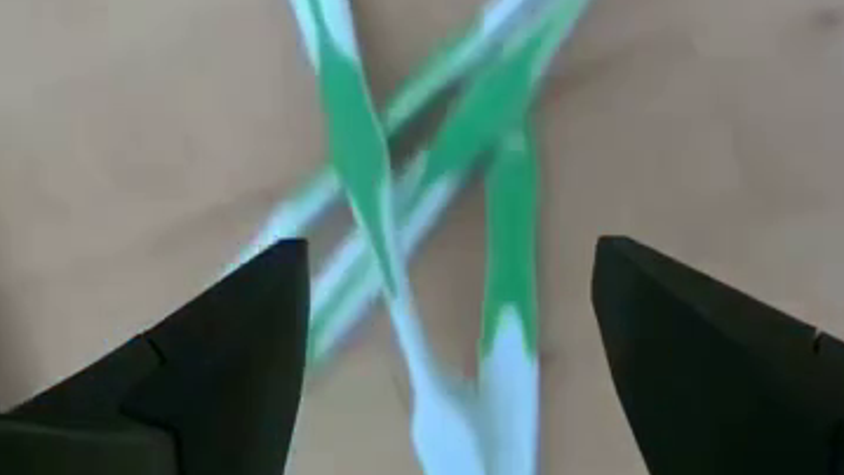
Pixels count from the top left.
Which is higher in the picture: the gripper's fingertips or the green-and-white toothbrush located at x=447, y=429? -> The gripper's fingertips.
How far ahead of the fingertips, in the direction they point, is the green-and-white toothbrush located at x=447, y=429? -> Around 5.5cm.
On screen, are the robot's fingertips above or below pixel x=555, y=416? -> Above.
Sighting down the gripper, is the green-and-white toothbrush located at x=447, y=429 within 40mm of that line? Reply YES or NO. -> NO.
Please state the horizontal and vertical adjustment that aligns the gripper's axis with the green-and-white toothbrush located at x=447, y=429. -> Right 0.7cm; down 7.8cm.
